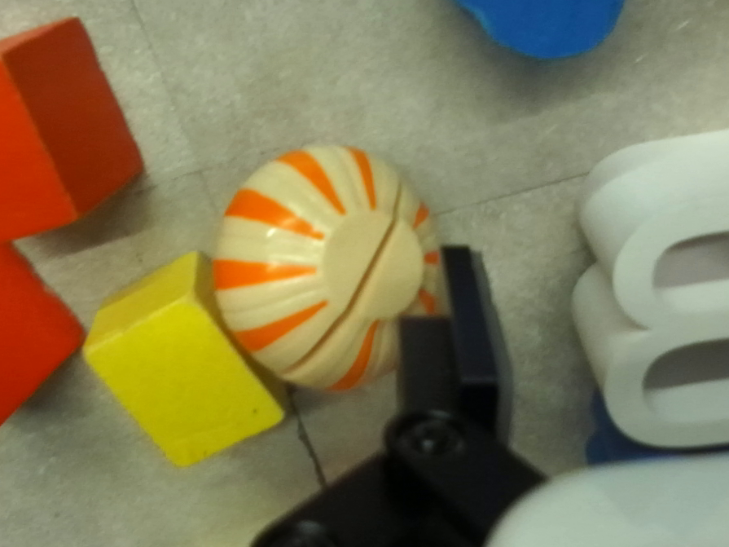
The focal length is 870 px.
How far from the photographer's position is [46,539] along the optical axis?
27.8cm

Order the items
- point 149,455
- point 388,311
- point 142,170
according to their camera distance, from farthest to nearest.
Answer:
1. point 149,455
2. point 142,170
3. point 388,311

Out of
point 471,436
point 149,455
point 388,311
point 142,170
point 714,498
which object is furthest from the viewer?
point 149,455

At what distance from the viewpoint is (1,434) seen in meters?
0.260

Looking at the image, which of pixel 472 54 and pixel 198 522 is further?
pixel 198 522

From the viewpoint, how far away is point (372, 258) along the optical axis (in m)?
0.186

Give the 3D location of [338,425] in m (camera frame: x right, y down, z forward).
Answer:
(-0.008, 0.045, 0.257)

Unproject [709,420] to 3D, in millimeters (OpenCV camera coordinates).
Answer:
(81, 34, 205)

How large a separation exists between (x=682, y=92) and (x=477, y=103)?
50 millimetres

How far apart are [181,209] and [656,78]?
123 mm

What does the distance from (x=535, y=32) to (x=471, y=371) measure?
0.081m

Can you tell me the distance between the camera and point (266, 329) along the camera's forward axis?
18.7cm

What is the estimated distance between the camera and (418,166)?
0.221m

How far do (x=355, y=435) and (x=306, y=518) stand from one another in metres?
0.159

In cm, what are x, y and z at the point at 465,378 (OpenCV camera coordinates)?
(1.3, 1.4, 11.3)

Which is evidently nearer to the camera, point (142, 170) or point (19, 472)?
point (142, 170)

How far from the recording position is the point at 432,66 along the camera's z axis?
0.210 meters

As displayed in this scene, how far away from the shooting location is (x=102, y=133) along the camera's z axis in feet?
0.680

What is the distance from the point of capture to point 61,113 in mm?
195

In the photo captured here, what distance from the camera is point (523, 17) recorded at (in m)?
0.165

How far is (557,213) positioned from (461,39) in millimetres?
52

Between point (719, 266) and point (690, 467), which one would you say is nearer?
point (690, 467)

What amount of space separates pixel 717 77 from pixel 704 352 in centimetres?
6.8
